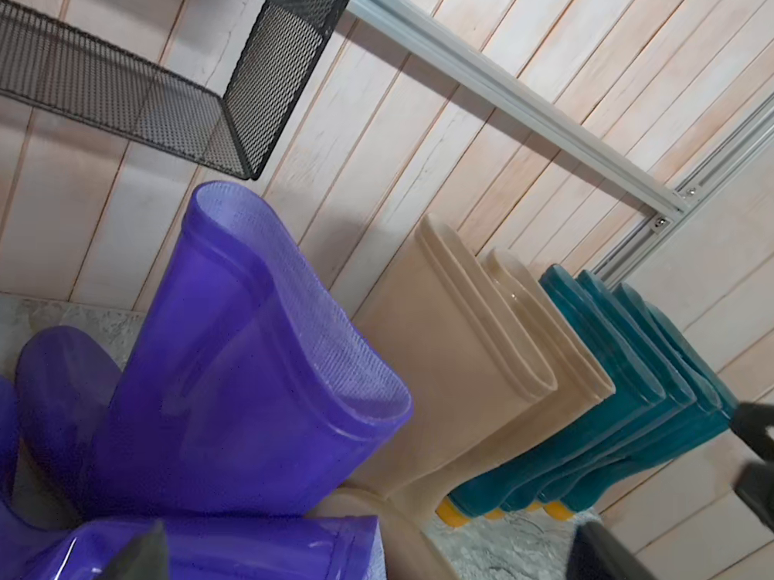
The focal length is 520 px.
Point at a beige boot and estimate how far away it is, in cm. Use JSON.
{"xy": [436, 317], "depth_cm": 39.5}
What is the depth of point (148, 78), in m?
0.38
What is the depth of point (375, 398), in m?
0.24
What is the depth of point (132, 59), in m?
0.37
